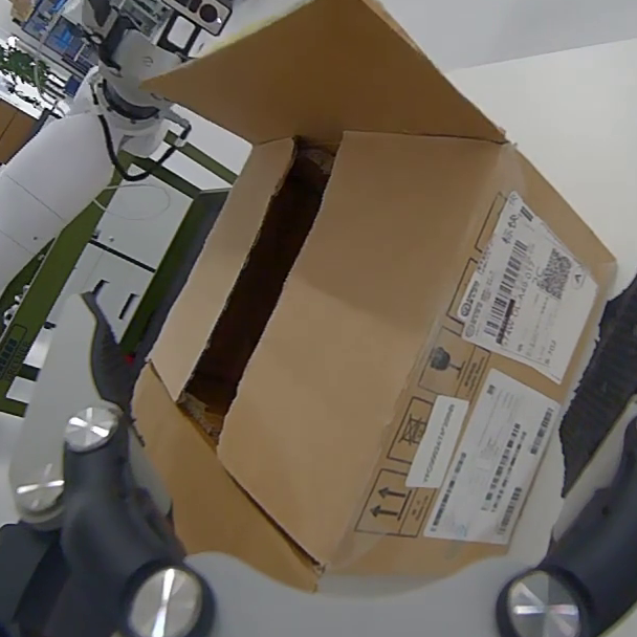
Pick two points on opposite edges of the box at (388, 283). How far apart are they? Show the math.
True size ~ 34.9 cm
Opposite edges: (190, 276), (607, 291)
Size in the image = sqrt((607 - 190)**2 + (291 - 276)**2) = 417 px
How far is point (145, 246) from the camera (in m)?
1.794
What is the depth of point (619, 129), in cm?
39.9
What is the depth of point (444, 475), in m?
0.270
